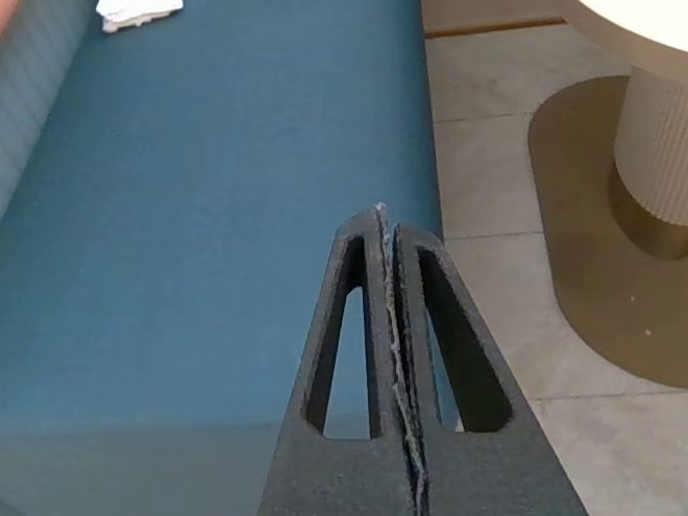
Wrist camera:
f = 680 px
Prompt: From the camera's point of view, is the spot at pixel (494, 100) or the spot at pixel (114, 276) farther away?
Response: the spot at pixel (494, 100)

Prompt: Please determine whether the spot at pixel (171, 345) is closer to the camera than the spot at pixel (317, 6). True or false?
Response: true

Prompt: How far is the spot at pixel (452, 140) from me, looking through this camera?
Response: 50.2 inches

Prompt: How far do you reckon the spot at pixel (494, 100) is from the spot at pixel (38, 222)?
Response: 37.6 inches

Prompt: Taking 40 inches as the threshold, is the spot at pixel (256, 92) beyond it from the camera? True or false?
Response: false

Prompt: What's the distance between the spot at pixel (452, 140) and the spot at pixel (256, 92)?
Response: 21.1 inches

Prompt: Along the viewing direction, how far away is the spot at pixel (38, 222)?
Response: 29.6 inches

